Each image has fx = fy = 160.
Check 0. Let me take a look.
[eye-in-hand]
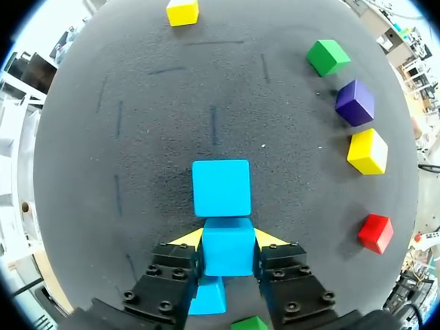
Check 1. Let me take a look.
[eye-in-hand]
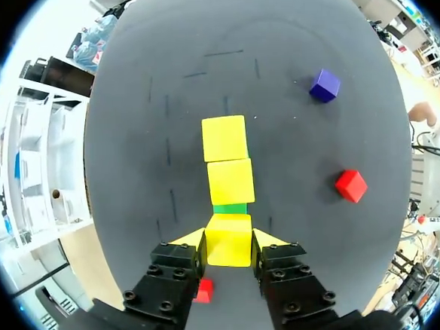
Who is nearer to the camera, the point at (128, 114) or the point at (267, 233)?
the point at (267, 233)

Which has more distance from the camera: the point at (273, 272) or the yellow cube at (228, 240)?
the yellow cube at (228, 240)

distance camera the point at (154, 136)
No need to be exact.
about 211 mm

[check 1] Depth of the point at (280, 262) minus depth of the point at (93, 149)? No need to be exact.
about -171 mm

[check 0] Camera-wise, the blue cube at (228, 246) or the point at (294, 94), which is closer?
the blue cube at (228, 246)

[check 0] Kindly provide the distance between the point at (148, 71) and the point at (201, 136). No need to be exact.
about 85 mm

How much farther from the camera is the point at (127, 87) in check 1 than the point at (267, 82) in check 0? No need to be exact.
104 mm

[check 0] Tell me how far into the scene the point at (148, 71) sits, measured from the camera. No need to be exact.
about 118 mm

